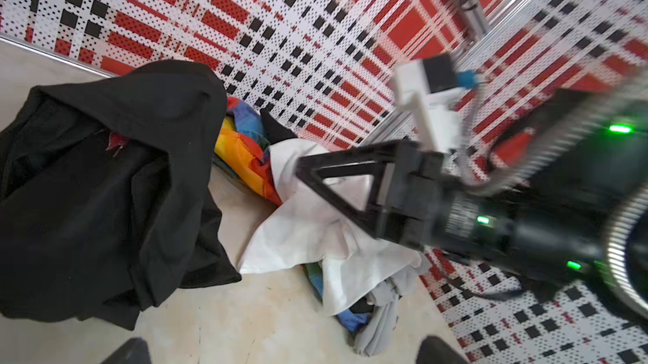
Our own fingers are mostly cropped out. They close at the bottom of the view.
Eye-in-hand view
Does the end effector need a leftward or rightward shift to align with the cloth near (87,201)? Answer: Easy: left.
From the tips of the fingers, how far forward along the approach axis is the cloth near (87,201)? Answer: 3.9 inches along the approach axis.
